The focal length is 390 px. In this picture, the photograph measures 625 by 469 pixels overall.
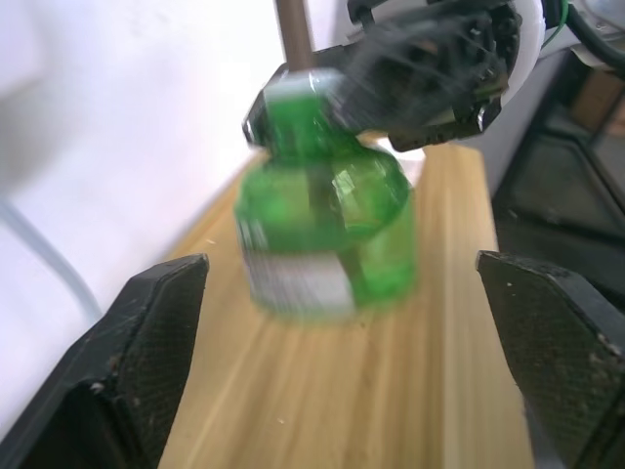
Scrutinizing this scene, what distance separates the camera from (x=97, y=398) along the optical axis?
0.056 meters

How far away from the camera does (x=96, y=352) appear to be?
61 mm

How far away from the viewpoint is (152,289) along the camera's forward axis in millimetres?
74

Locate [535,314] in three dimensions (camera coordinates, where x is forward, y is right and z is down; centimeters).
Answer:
(7.8, 4.5, 1.6)

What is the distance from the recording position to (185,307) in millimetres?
83

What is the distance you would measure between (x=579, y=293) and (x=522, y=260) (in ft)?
0.063

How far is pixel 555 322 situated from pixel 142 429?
77 mm

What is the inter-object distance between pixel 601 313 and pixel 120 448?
0.279ft

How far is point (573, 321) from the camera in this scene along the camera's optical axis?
0.221ft

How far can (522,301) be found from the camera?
0.271 ft

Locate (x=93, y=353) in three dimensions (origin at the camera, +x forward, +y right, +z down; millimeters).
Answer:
(61, -35, 19)

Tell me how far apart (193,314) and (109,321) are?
24 millimetres

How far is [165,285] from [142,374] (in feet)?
0.060

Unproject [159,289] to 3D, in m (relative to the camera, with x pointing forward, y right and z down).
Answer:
(0.074, -0.030, 0.011)

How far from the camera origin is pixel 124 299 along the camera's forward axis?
0.239 ft

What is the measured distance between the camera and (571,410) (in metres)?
0.067

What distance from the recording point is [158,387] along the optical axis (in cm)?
6.8

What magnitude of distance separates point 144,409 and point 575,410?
0.074 metres
